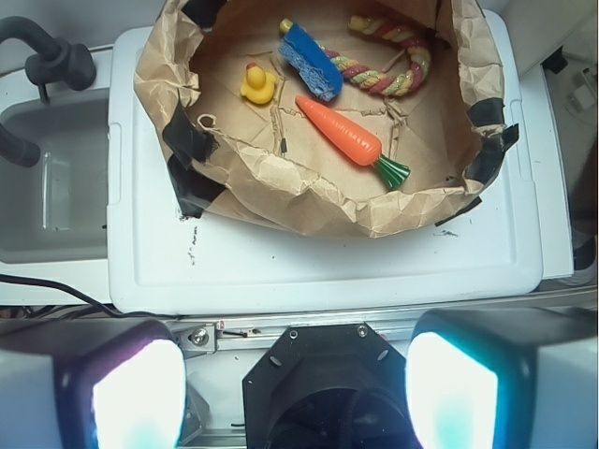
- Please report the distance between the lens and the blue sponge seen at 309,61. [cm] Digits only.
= 27.2
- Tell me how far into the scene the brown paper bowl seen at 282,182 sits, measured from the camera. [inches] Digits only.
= 7.0
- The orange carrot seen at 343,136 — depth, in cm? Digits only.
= 27.8
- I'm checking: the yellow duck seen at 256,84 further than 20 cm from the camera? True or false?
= true
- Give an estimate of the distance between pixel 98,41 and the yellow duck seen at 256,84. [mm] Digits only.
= 193
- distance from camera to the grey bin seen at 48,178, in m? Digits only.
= 0.307
